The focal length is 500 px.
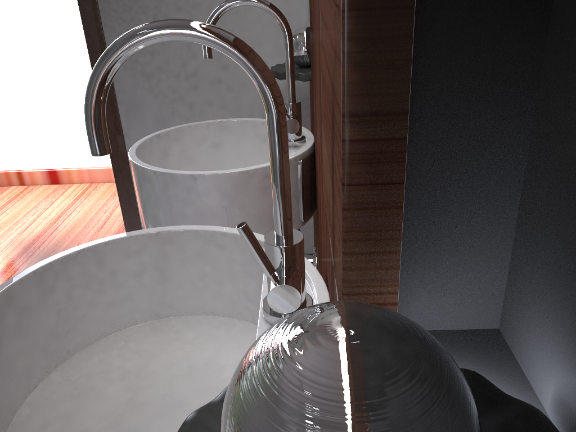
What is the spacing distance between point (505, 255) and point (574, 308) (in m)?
0.08

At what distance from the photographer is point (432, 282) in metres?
0.35

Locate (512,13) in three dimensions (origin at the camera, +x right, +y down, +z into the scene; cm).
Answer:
(12, -11, 28)

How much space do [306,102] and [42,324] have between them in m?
1.09

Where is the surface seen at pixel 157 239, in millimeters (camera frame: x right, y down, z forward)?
(-192, 34, 737)

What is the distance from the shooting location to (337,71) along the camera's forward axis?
326mm

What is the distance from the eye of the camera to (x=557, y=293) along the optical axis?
0.28 meters

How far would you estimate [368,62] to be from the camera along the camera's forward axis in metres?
0.29

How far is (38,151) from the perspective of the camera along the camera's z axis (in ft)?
10.9

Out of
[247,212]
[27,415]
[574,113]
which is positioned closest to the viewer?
[574,113]

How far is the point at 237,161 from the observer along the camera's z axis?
135 centimetres

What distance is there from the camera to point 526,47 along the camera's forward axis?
285 millimetres

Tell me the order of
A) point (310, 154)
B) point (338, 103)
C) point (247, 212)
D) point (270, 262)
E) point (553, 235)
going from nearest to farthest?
point (553, 235) < point (338, 103) < point (270, 262) < point (247, 212) < point (310, 154)

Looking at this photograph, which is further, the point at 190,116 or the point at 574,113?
the point at 190,116

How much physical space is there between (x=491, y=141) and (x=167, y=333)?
1.94ft

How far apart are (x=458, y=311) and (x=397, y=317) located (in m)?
0.19

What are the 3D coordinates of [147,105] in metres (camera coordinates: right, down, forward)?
(-0.44, -0.35, 1.57)

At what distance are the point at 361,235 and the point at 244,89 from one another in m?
1.29

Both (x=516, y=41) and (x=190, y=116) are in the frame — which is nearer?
(x=516, y=41)

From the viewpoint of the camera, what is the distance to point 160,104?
1.57 m

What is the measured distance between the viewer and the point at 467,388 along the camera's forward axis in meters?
0.19

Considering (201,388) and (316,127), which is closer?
(201,388)

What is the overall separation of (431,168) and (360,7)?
108mm
